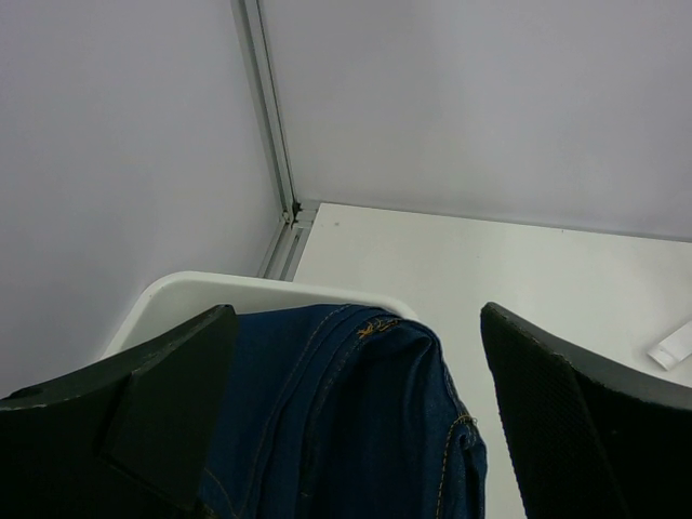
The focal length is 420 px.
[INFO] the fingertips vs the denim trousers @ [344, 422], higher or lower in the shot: higher
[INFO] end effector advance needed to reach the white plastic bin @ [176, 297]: 165 mm
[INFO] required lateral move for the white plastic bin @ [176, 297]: left
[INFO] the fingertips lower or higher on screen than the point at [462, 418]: higher
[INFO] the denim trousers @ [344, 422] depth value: 299 mm
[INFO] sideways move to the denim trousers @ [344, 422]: left: 6 mm
